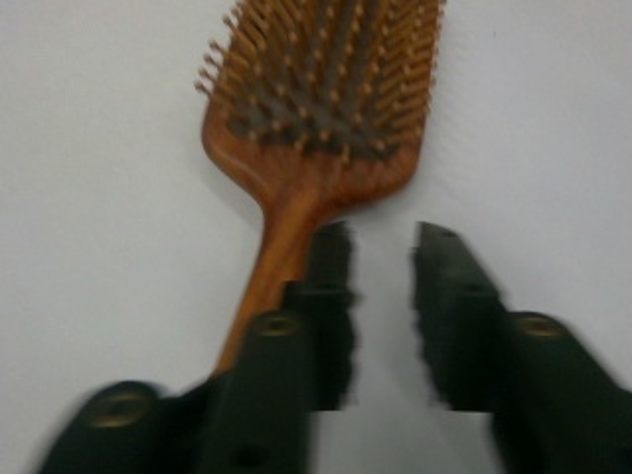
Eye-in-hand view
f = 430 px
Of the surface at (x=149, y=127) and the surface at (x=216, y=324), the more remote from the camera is the surface at (x=149, y=127).
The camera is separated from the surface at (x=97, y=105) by seven inches.
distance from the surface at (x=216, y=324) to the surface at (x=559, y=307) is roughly five inches
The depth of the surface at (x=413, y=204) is six inches.
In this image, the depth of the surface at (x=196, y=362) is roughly six inches.
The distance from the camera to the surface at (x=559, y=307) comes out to six inches.
